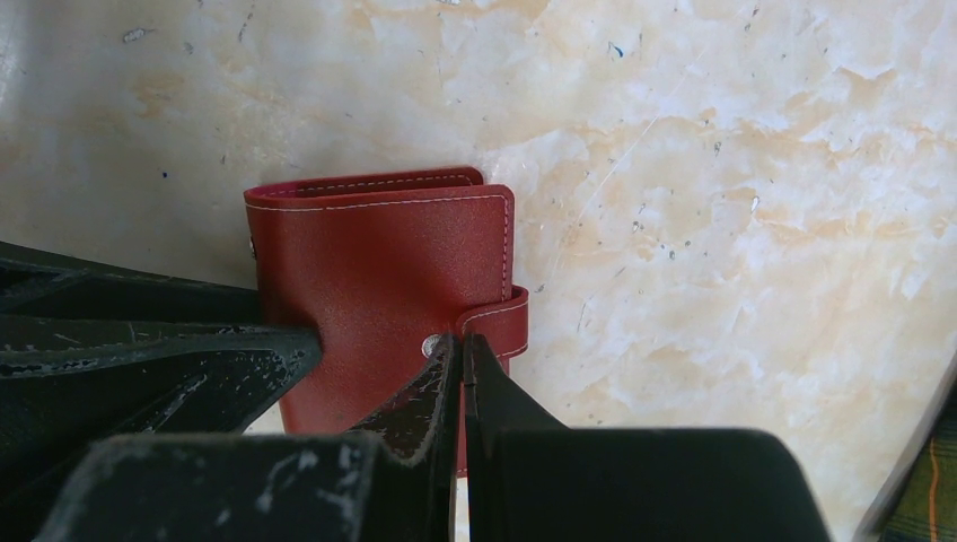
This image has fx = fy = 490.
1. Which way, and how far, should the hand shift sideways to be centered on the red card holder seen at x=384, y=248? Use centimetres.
left by 2.3 cm
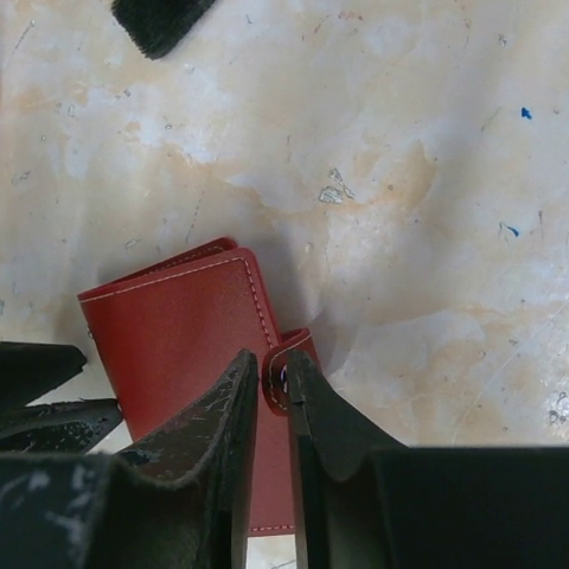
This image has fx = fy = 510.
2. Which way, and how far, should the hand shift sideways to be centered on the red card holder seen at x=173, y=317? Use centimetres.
left by 3.7 cm
